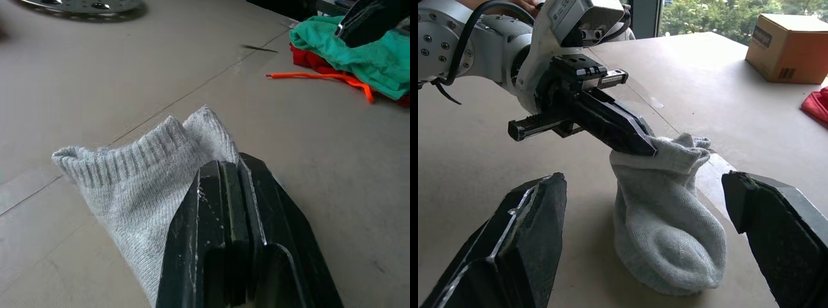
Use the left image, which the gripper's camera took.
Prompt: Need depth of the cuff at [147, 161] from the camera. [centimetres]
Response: 10.6 centimetres.

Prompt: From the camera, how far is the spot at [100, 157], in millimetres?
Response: 111 millimetres.

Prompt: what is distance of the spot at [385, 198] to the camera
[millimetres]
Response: 193 millimetres.

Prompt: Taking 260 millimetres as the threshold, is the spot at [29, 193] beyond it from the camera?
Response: No.

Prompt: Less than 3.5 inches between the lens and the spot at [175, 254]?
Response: Yes.

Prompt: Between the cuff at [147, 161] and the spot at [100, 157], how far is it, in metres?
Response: 0.023 metres.

